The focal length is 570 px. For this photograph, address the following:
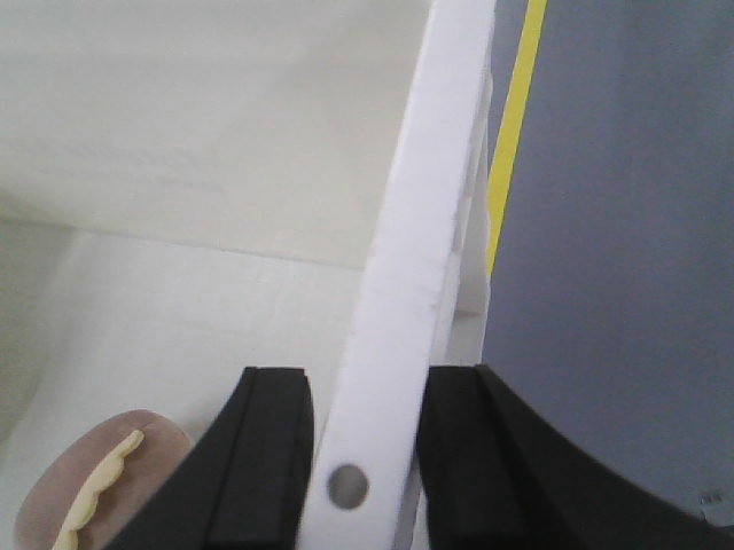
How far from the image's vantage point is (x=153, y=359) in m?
0.345

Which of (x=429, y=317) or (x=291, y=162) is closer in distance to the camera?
(x=429, y=317)

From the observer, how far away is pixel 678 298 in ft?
3.892

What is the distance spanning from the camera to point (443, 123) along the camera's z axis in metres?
0.115

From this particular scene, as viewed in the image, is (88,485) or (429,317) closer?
(429,317)

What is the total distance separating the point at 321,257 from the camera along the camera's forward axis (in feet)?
1.130

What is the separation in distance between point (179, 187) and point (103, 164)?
41 millimetres

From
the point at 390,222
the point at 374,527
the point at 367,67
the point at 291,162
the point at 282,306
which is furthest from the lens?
the point at 282,306

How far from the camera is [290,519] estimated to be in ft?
0.249

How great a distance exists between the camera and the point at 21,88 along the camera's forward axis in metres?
0.255

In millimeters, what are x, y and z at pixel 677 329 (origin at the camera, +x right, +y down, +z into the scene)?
(646, 152, 1189)

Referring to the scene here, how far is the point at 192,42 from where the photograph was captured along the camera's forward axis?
0.660 feet

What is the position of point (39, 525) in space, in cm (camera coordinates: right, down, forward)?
(-15.5, 12.8, 27.1)

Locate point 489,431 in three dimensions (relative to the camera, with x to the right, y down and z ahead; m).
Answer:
(0.020, 0.028, 0.091)

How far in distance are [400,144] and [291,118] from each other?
11.3 cm

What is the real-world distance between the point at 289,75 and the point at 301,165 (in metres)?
0.060

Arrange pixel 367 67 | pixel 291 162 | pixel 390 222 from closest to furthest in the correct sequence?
1. pixel 390 222
2. pixel 367 67
3. pixel 291 162

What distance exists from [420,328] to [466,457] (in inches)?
0.92

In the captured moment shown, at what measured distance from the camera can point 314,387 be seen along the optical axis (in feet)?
1.261

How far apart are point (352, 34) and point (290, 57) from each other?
26mm

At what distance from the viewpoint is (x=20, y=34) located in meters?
0.221

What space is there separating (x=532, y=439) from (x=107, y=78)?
0.217 metres

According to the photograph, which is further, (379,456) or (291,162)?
(291,162)
